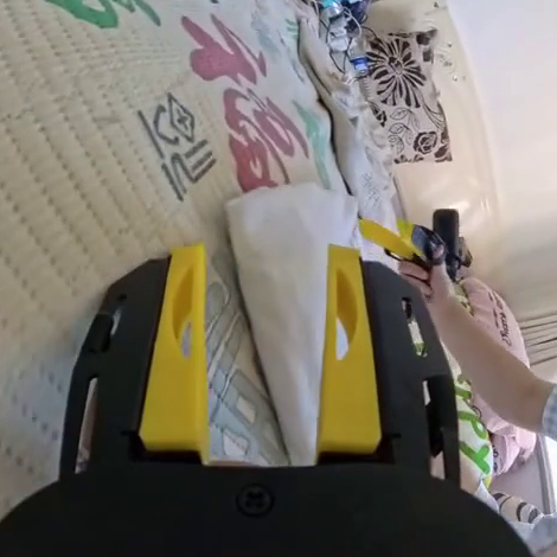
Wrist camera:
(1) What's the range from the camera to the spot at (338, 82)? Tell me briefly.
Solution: 733 millimeters or so.
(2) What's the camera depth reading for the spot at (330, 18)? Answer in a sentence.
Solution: I'd say 1106 millimeters.
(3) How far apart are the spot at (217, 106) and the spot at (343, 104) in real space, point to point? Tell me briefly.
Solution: Around 548 millimeters.
